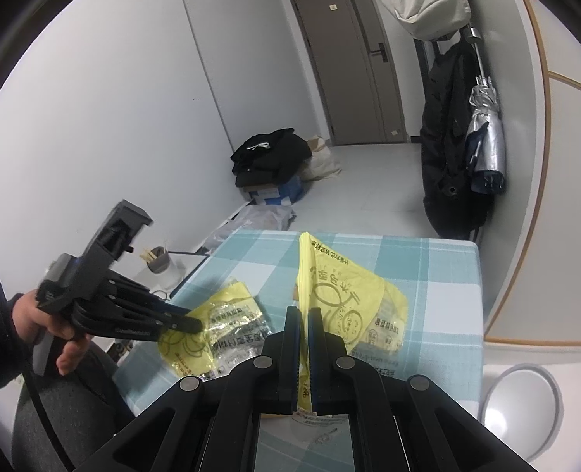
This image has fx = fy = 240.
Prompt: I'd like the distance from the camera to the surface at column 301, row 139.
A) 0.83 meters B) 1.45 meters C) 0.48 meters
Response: B

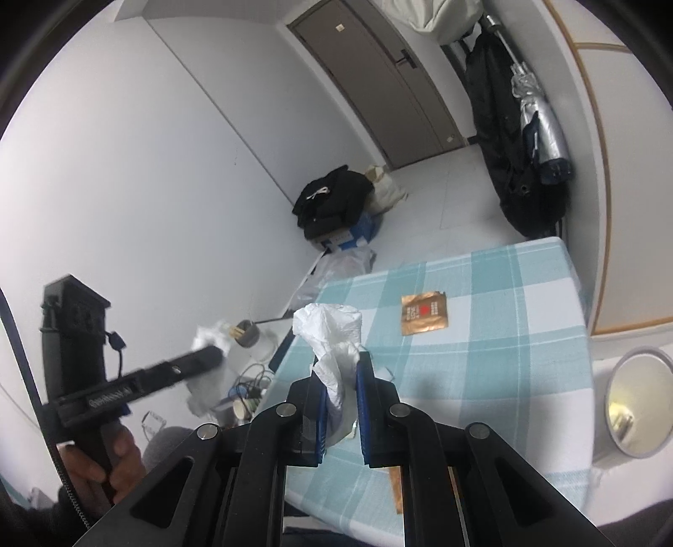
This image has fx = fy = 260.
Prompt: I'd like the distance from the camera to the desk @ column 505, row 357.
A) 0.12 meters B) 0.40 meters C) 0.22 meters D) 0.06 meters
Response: C

